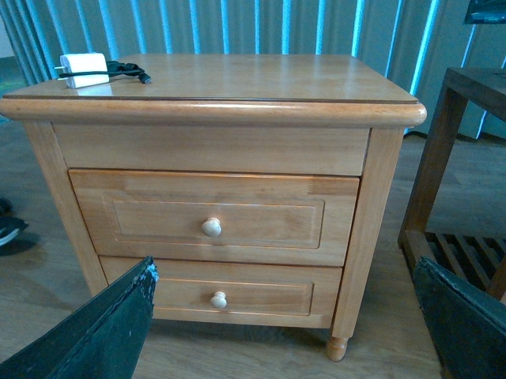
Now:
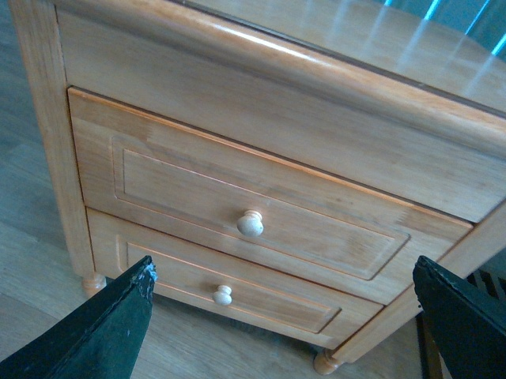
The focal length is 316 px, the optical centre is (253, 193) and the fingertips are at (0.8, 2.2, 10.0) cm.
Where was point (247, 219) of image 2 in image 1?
[206, 223]
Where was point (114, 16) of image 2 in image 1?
[84, 117]
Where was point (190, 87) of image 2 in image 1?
[141, 145]
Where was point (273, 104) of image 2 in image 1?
[193, 139]
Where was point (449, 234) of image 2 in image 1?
[348, 190]
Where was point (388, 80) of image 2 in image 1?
[248, 102]
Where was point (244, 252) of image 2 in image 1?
[220, 255]
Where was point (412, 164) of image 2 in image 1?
[295, 149]
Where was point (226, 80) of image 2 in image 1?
[160, 133]
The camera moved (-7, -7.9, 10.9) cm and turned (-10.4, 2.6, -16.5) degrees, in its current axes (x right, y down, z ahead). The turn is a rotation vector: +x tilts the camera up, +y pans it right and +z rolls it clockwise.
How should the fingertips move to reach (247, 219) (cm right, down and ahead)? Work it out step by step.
Same point in image 1: (206, 223)
Lens distortion: small
With the camera's turn undone = (206, 223) rotated by (10.4, -2.6, 16.5) degrees = (193, 149)
Parallax in y = 149 − 219 = -70 px
Pixels from centre = 149 − 193 = -44 px
Depth = (focal length × move down − pixels from centre × move ahead) ÷ parallax = (316 × (-7.9) − (-44) × 10.9) ÷ (-70) = (-2496.4 − (-479.6)) ÷ (-70) = -2016.8 ÷ (-70) = 28.8 cm
Right of the camera = (x − centre x) × depth ÷ focal length = (247 − 253) × 28.8 ÷ 316 = -0.5 cm
Down from the camera = (y − centre y) × depth ÷ focal length = (219 − 193) × 28.8 ÷ 316 = 2.4 cm
From the fingertips = (right, down, depth) − fingertips = (-0.5, 2.4, 28.8) − (0.8, 2.2, 10.0) = (-1.3, 0.2, 18.8) cm
Is that point where the fingertips would close? no
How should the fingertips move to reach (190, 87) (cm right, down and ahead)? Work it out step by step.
Same point in image 1: (141, 145)
Lens distortion: small
With the camera's turn undone = (141, 145) rotated by (10.4, -2.6, 16.5) degrees = (146, 48)
Parallax in x = 146 − 190 = -44 px
Pixels from centre = 146 − 253 = -107 px
Depth = (focal length × move right − pixels from centre × move ahead) ÷ parallax = (316 × (-7) − (-107) × 10.9) ÷ (-44) = (-2212 − (-1166.3)) ÷ (-44) = -1045.7 ÷ (-44) = 23.8 cm
Right of the camera = (x − centre x) × depth ÷ focal length = (190 − 253) × 23.8 ÷ 316 = -4.7 cm
Down from the camera = (y − centre y) × depth ÷ focal length = (87 − 193) × 23.8 ÷ 316 = -8.0 cm
From the fingertips = (right, down, depth) − fingertips = (-4.7, -8.0, 23.8) − (0.8, 2.2, 10.0) = (-5.5, -10.2, 13.8) cm
Is that point where the fingertips would close? no
